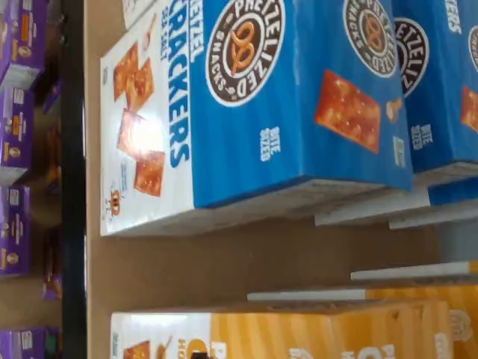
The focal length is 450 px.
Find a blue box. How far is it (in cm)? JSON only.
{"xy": [296, 101], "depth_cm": 17.6}
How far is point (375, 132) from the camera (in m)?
0.191
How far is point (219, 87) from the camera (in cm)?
22.1
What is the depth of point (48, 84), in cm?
94.1
